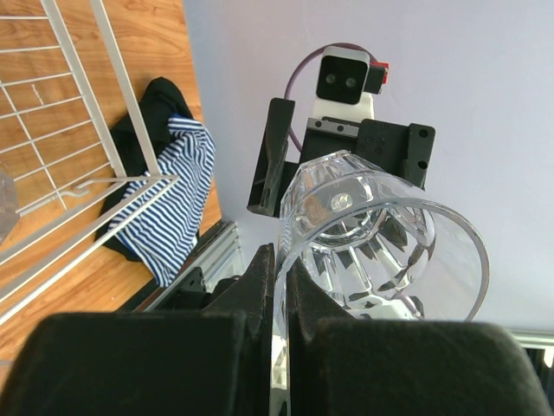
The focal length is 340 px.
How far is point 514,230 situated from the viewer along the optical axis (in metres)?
0.727

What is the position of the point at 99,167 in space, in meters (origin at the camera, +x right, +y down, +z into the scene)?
(-0.244, -0.058, 0.447)

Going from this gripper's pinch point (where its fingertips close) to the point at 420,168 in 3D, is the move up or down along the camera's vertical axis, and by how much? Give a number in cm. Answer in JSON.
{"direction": "up", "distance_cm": 5.1}

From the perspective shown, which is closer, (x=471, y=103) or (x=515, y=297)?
(x=471, y=103)

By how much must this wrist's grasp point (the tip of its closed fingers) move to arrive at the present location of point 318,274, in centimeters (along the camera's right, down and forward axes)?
(2.0, 1.6, 3.3)

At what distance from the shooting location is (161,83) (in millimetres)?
539

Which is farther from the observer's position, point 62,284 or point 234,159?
point 234,159

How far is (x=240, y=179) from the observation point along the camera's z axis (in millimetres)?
845

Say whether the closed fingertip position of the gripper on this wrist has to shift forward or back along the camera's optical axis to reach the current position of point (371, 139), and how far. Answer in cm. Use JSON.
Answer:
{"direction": "forward", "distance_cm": 14.2}

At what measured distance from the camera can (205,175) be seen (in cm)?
65.1

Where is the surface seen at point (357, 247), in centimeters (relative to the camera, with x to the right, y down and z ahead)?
(4.3, 2.0, 19.0)

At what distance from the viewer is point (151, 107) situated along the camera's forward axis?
0.522 metres

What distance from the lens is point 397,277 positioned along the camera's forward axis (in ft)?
0.564

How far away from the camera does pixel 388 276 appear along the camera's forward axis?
0.176 m

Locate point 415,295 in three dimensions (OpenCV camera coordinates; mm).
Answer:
(64, 41, 163)

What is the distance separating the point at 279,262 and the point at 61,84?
16.75 inches

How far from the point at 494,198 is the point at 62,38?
79.0 cm

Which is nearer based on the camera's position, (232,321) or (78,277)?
(232,321)

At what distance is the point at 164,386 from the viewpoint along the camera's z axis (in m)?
0.029

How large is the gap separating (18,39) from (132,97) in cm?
13.1

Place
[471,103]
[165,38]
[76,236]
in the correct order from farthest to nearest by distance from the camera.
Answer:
[471,103] > [165,38] > [76,236]

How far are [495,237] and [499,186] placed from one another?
11.9cm

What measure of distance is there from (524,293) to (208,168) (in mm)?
763

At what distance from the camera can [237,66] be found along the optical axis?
747 mm

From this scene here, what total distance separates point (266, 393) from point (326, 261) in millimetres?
125

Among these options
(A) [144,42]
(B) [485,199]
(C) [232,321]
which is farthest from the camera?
(B) [485,199]

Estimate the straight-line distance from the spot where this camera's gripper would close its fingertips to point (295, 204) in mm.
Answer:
23
